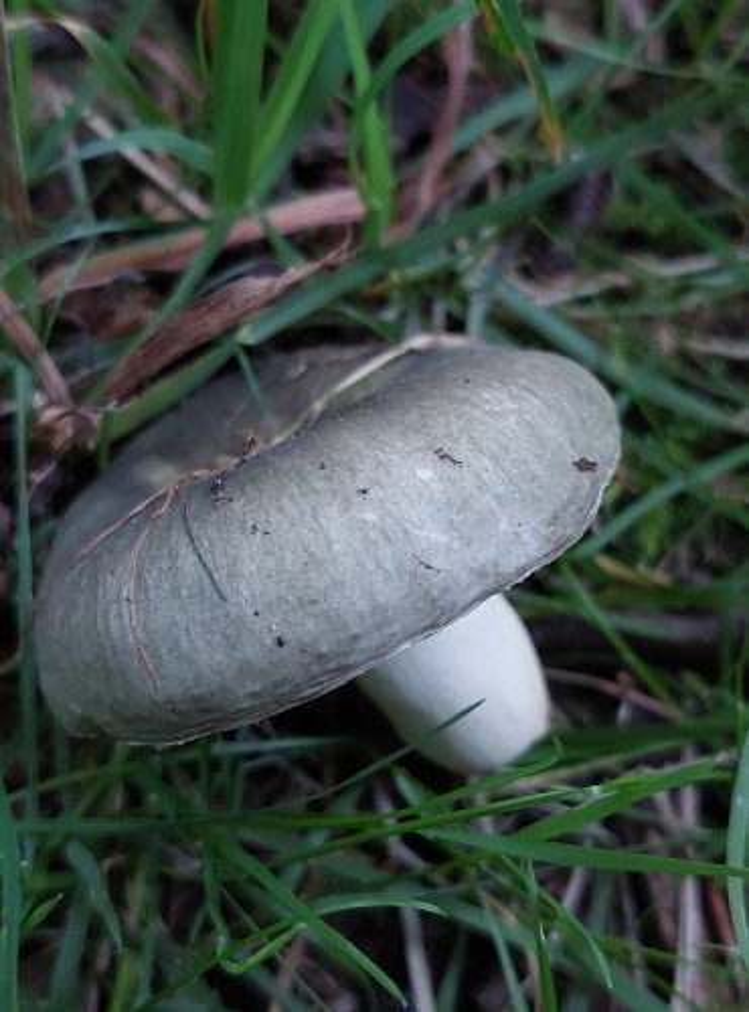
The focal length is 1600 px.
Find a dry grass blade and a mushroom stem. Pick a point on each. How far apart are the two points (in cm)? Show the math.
Dry grass blade: pixel (191, 239), depth ≈ 25.9 cm
Mushroom stem: pixel (464, 683), depth ≈ 23.7 cm
Gap in the image plane ≈ 8.2 cm
Depth gap = 25.9 − 23.7 = 2.2 cm
Straight-line distance = √(gap in the image plane² + depth gap²) = √(8.2² + 2.2²) = 8.5 cm
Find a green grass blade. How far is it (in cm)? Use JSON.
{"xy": [94, 887], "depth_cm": 22.7}
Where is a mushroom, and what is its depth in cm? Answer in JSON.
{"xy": [316, 537], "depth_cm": 19.7}
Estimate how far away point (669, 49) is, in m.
0.302
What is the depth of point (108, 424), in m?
0.241
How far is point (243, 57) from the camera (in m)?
0.221
